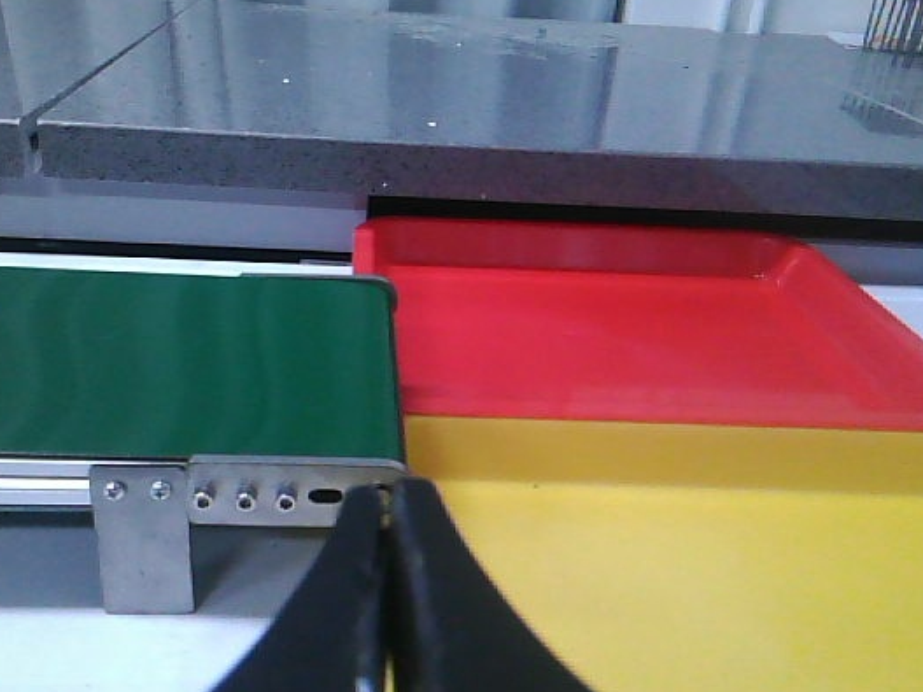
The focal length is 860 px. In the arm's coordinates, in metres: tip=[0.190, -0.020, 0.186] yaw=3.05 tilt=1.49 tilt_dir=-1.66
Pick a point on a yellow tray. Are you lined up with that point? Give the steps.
Yellow tray: pixel (741, 582)
Where the gripper would land if lowered vertically: below the image
Error right in the image ≈ 0.143 m
Error up in the image ≈ 0.186 m
Image right, in the arm's axes = (cos(yaw), sin(yaw)) = (cos(3.05), sin(3.05)) = (-0.996, 0.091)
Image up, in the arm's axes = (-sin(yaw), cos(yaw)) = (-0.091, -0.996)
Move = error right × image right + error up × image up = 0.143 × (-0.996, 0.091) + 0.186 × (-0.091, -0.996) = (-0.159, -0.172) m
Goal = tip + move = (0.190, -0.020) + (-0.159, -0.172) = (0.031, -0.192) m
Length of the move = √((-0.159)² + (-0.172)²) = 0.234 m
Lined up (within 0.02 m)? 0.234 ≥ 0.02, so no
